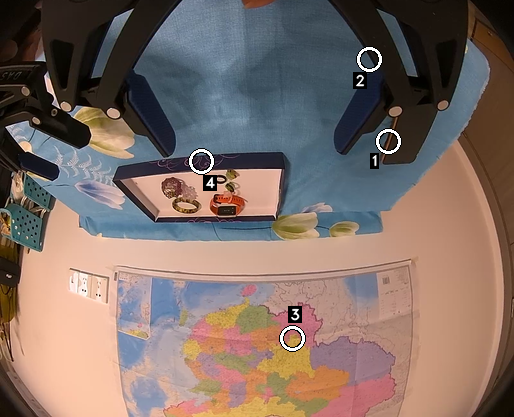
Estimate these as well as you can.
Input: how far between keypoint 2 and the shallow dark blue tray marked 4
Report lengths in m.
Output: 0.265
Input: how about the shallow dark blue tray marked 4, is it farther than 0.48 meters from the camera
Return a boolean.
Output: False
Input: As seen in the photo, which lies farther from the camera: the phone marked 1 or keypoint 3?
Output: keypoint 3
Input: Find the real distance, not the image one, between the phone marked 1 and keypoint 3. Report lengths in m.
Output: 0.465
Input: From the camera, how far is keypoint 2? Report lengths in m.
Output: 0.137
